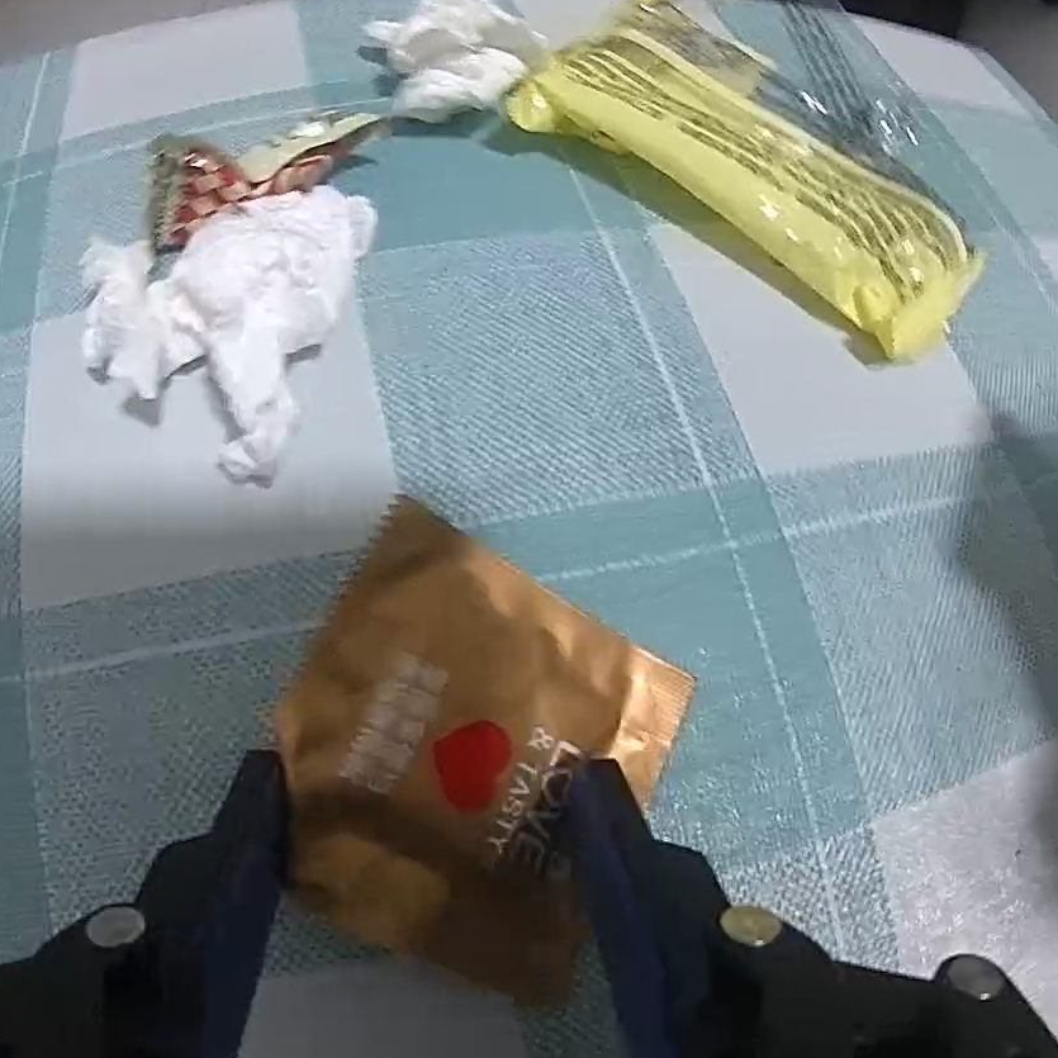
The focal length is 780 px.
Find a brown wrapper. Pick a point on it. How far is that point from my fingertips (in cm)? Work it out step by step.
Where the fingertips would meet: pixel (425, 794), depth ≈ 13.1 cm
Brown wrapper: pixel (439, 719), depth ≈ 11.2 cm
Ahead = object depth - fingertip depth = 11.2 - 13.1 = -1.9 cm
Right of the fingertips ≈ 0.2 cm
Down from the fingertips ≈ -1.6 cm
Straight-line distance = √(ahead² + right² + down²) = √((-1.9)² + 0.2² + (-1.6)²) = 2.5 cm
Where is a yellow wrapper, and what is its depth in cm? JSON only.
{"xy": [656, 89], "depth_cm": 15.6}
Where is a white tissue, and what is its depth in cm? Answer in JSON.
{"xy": [255, 289], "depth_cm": 12.9}
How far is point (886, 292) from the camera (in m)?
0.14
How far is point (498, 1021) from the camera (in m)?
0.11
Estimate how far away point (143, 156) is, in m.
0.17
